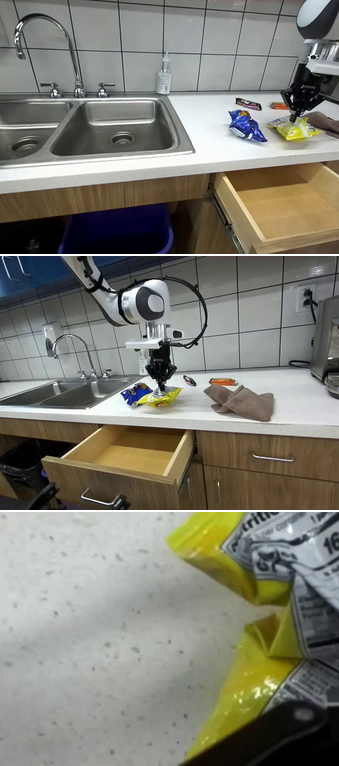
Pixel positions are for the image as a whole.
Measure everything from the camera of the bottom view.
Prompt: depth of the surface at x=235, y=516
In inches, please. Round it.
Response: 6 inches

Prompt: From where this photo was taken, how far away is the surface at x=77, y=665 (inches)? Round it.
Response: 10 inches

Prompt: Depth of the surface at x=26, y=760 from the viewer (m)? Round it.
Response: 0.26 metres

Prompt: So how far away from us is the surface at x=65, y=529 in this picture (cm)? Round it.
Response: 23 centimetres

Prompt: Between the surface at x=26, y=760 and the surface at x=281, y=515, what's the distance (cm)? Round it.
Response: 17 centimetres

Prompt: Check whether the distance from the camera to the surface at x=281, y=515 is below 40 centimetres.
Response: yes

